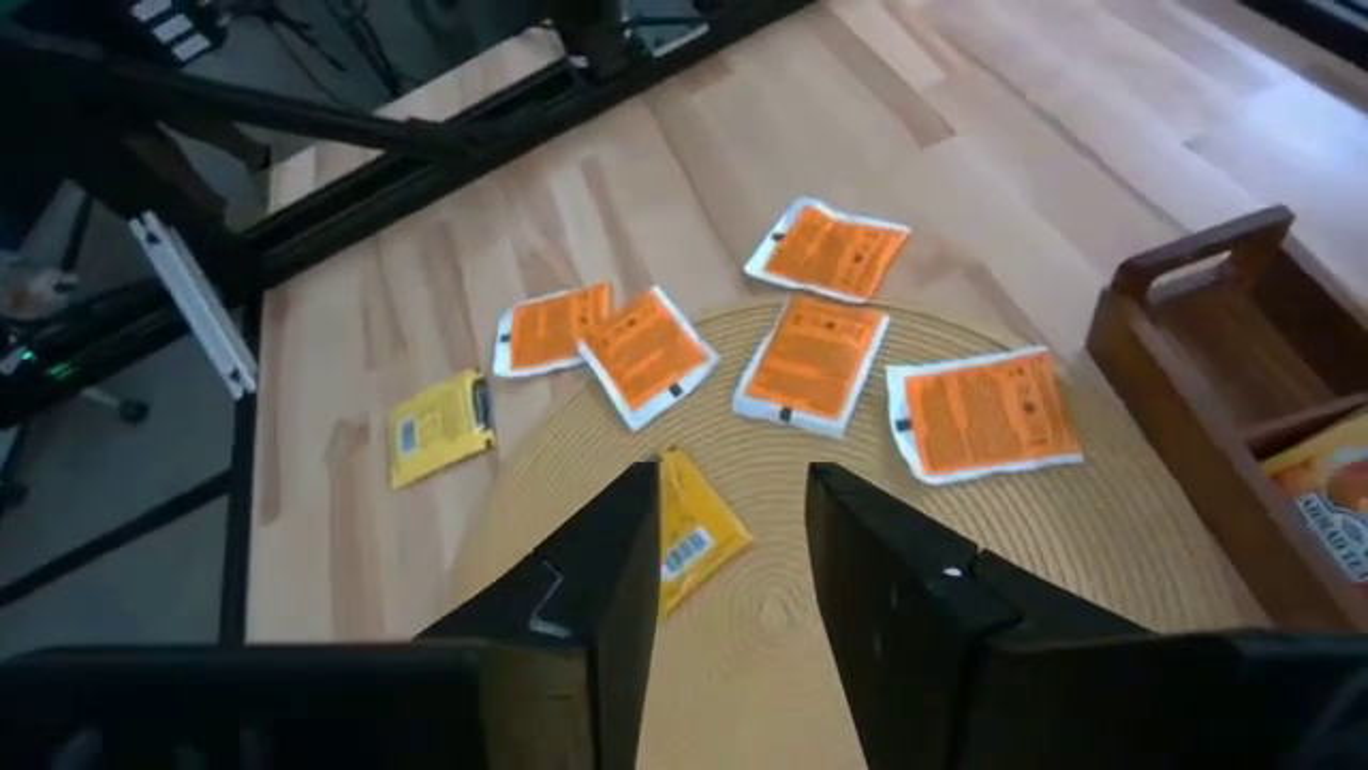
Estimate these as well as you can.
[request] Splitting the picture with one vertical line so the orange-red packet seen at [975, 407] and the yellow tea packet seen at [439, 420] land on different sides, which side gets the orange-red packet seen at [975, 407]: left or right?
[reply] right
[request] A curtain drawn across the picture starting from the right side would cover which first, the yellow tea packet seen at [439, 420] or the orange-red packet seen at [975, 407]?
[reply] the orange-red packet
